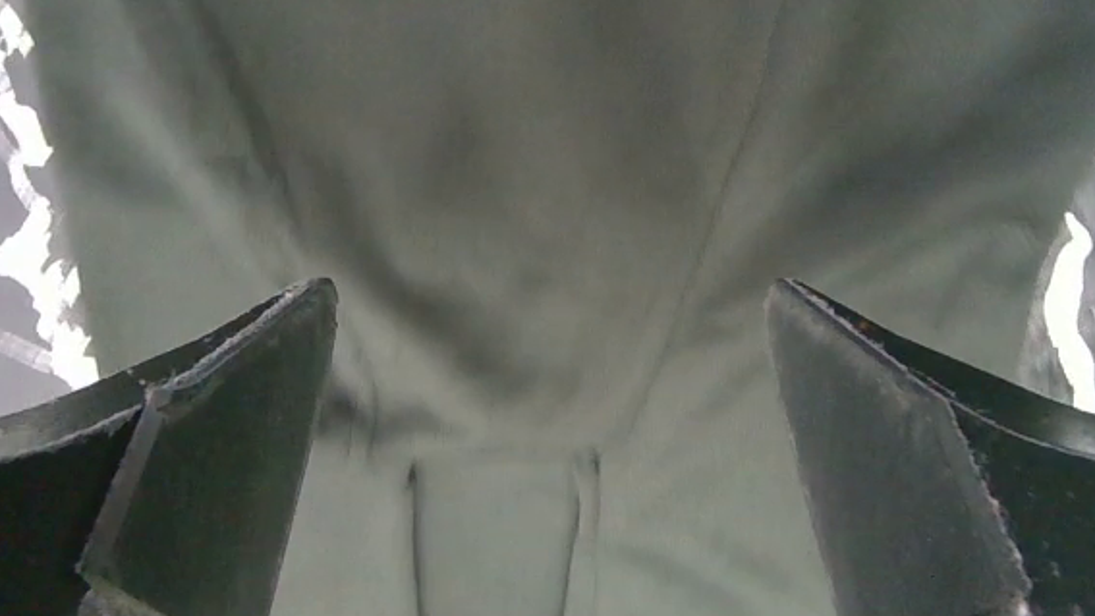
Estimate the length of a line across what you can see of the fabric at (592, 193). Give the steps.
True size ≈ 24.7 cm
Edge pixels: (64, 193), (1070, 193)
Size in pixels = 1070 - 64 = 1006 px
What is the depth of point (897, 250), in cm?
16.9
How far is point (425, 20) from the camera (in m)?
0.172
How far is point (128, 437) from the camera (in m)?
0.079
